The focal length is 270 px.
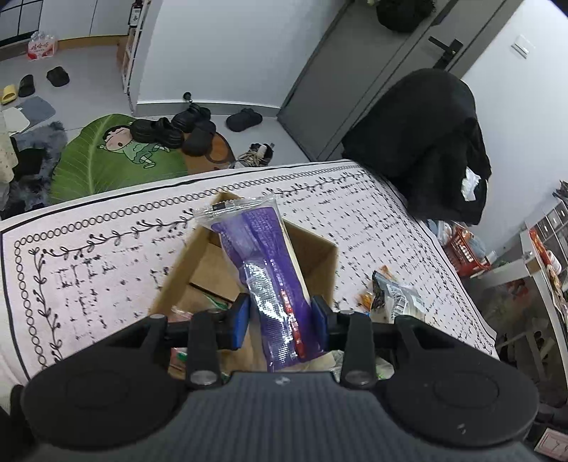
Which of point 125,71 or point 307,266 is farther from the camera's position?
point 125,71

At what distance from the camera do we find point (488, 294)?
2.552 feet

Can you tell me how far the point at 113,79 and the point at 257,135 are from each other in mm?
1033

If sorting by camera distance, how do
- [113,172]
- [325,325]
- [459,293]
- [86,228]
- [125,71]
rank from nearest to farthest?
[325,325] → [86,228] → [459,293] → [113,172] → [125,71]

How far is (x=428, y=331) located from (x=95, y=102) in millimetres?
1594

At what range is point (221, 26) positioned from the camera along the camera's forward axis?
92.2 centimetres

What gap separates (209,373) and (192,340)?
18mm

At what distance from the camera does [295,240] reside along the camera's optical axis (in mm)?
322

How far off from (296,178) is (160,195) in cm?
27.1

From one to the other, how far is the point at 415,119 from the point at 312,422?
688 millimetres

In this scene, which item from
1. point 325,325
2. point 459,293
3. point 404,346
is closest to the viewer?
point 404,346

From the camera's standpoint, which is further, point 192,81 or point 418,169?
point 192,81

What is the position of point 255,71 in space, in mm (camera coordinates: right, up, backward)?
(-148, 924, -1267)

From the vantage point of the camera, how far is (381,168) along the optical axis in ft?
2.122

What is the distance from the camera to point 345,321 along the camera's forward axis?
10.2 centimetres

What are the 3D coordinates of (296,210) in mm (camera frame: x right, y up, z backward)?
(27, 46, -475)

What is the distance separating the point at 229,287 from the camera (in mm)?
331

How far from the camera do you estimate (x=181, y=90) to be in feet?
3.739

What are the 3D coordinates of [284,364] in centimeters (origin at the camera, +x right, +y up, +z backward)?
(0.2, -6.5, -12.4)

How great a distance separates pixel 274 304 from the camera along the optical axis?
13.5 cm

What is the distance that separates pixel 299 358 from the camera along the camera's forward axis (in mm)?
126

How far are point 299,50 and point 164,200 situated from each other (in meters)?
1.398

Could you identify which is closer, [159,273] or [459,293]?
[159,273]
